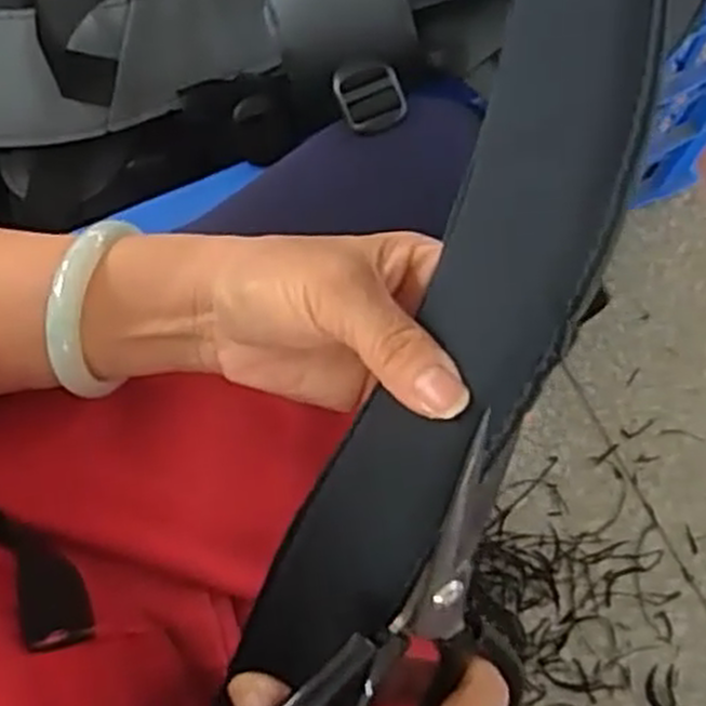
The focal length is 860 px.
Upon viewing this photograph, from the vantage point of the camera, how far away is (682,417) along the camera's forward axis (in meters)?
0.842

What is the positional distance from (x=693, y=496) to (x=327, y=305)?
25.51 inches

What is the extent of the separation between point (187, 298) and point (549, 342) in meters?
0.136

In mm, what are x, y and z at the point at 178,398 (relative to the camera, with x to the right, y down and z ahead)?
(-77, 20, 390)

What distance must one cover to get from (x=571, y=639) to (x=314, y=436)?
1.609 feet

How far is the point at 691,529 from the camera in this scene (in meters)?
0.809

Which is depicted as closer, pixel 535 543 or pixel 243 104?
pixel 243 104

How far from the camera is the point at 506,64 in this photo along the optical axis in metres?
0.298

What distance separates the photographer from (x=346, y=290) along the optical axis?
287 mm

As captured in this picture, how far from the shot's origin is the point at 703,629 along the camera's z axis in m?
0.781

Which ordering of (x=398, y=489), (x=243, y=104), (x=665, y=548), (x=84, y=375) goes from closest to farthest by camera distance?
(x=398, y=489) < (x=84, y=375) < (x=243, y=104) < (x=665, y=548)

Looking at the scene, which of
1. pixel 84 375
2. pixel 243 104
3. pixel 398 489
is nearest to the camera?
pixel 398 489

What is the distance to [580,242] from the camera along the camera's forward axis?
0.260 meters

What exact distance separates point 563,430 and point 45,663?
61.6cm

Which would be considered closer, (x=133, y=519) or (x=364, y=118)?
(x=133, y=519)

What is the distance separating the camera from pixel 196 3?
0.447 metres

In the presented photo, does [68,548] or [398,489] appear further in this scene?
[68,548]

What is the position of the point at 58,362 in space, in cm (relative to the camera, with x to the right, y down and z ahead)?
(-11.2, 0.3, 33.7)

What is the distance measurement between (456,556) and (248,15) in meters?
0.306

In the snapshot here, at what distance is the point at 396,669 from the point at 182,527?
10.8 centimetres

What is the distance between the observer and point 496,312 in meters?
0.277

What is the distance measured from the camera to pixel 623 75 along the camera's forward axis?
0.872ft

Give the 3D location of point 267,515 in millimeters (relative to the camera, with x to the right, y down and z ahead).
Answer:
(-38, 72, 395)
